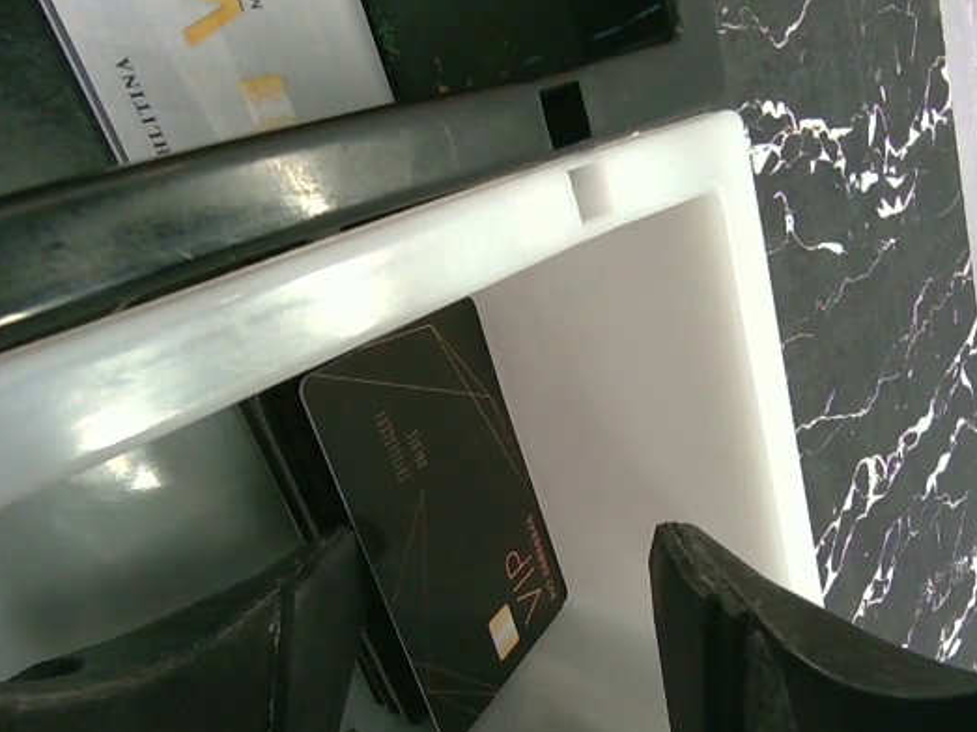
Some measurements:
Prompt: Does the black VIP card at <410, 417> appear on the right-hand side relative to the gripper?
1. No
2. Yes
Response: 1.

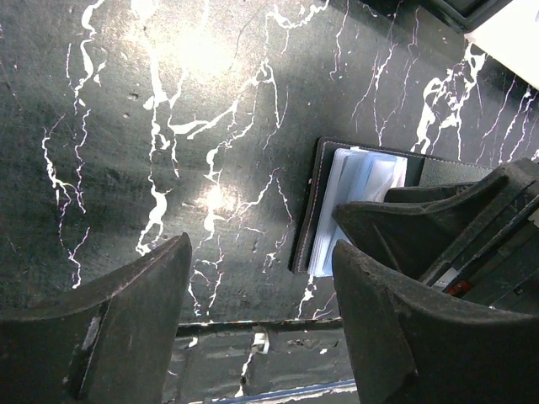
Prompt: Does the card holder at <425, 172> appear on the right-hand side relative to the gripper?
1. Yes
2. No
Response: 1.

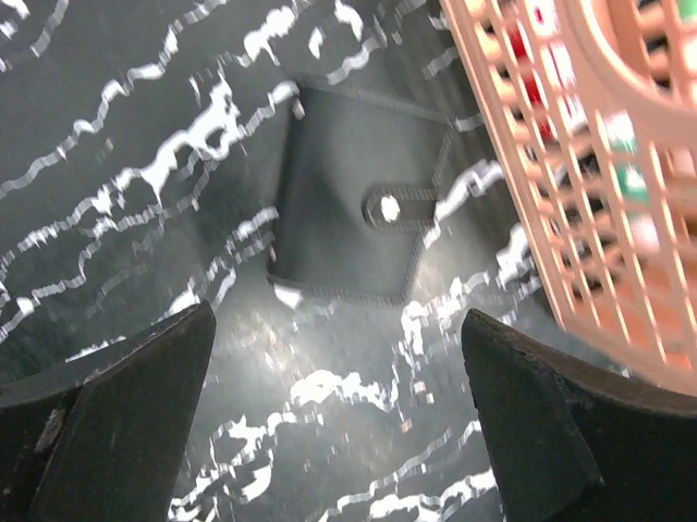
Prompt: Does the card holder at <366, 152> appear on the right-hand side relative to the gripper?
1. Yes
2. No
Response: 1.

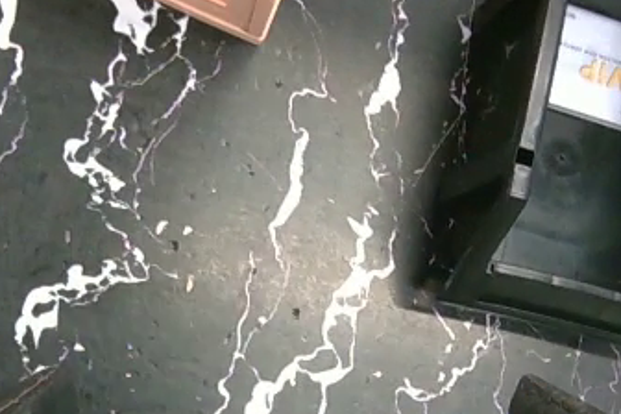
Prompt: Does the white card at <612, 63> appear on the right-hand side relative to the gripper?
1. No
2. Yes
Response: 2.

